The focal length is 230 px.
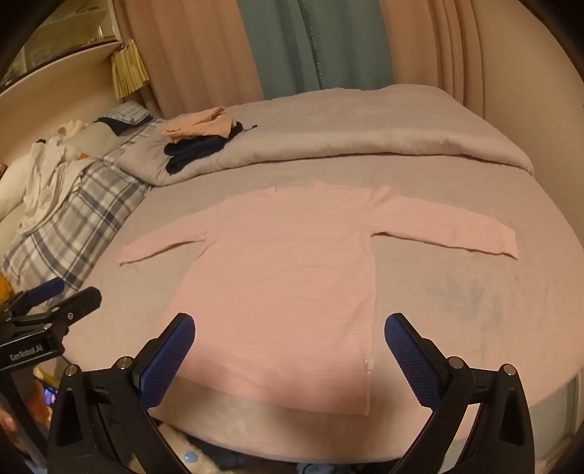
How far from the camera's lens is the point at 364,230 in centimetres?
35.2

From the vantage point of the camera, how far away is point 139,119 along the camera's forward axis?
853 millimetres

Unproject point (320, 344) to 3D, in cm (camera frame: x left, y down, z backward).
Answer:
(-3.5, 11.3, -24.6)

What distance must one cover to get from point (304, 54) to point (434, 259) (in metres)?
1.197

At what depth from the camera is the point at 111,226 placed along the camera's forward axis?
0.566m

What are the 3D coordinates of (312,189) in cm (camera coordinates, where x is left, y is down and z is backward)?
(-4.6, -12.4, -47.1)

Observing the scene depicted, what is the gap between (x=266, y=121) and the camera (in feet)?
2.528

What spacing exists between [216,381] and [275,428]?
95 millimetres

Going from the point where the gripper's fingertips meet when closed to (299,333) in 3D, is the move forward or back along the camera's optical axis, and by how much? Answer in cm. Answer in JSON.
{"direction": "forward", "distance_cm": 13.2}

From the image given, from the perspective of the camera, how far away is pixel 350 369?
0.702 ft

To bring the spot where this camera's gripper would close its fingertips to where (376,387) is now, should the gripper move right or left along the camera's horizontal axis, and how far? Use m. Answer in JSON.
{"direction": "right", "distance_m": 0.089}

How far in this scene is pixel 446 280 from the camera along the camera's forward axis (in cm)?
25.8

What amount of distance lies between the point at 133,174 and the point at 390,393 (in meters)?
0.963

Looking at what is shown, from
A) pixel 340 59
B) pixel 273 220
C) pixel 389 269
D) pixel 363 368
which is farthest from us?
pixel 340 59

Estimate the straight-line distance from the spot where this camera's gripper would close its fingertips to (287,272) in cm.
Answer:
20.2

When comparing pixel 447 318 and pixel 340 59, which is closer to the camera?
pixel 447 318

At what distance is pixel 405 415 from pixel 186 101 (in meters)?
1.577

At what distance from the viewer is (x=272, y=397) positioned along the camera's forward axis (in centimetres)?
21.4

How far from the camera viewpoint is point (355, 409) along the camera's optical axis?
18.4 cm

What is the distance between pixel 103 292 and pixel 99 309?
0.051 meters

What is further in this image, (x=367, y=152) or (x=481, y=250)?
(x=367, y=152)

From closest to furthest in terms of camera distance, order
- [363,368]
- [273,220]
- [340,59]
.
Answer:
[363,368] → [273,220] → [340,59]

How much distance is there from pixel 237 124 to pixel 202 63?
71.3cm

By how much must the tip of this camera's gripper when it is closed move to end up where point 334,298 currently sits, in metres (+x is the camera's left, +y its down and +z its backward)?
(-0.055, 0.029, -0.153)

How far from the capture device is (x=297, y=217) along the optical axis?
41.6 centimetres

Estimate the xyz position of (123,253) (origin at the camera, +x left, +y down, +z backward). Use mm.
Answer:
(457, 16, -499)

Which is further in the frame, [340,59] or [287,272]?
[340,59]
